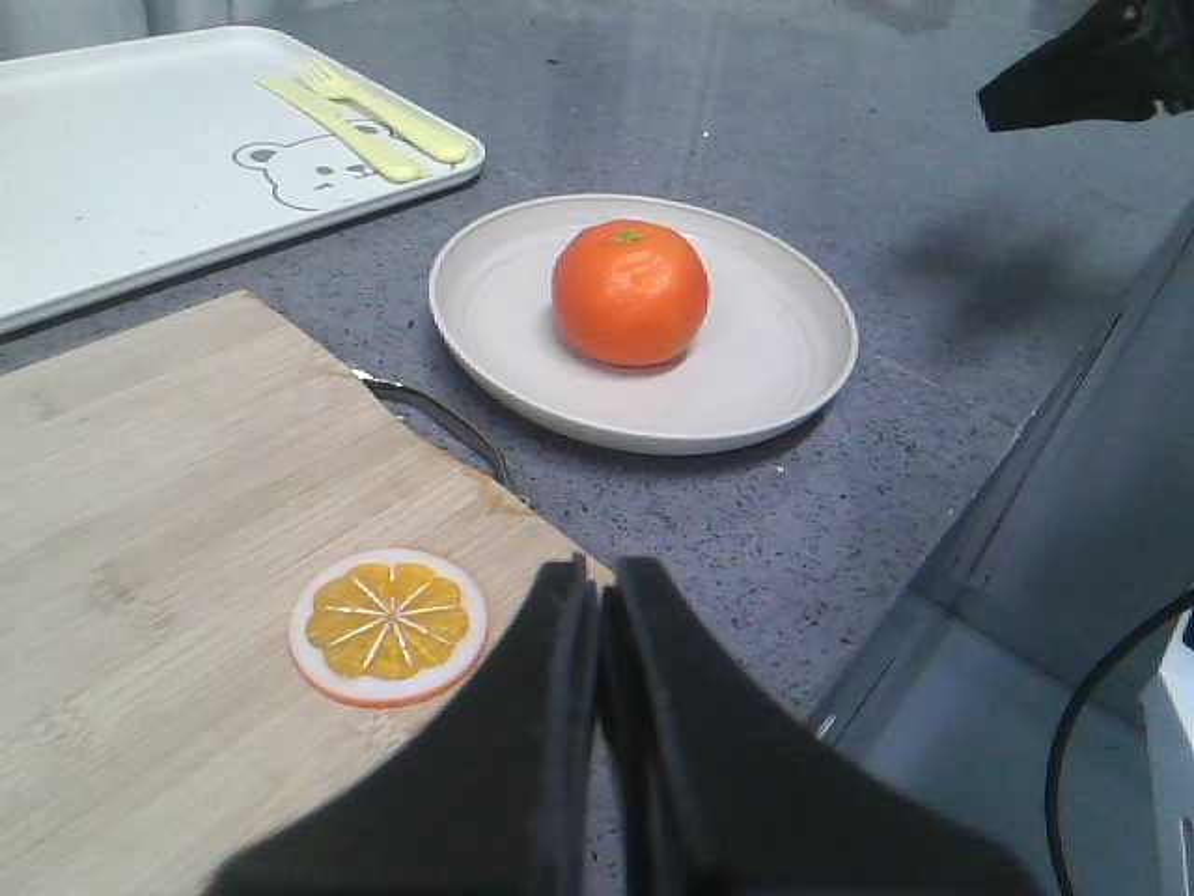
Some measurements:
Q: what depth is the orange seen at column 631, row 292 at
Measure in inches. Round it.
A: 15 inches from the camera.
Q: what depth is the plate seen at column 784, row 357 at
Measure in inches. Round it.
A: 17 inches from the camera.
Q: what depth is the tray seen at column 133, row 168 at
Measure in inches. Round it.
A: 20 inches from the camera.
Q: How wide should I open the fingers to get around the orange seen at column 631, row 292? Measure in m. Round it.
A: 0.07 meters
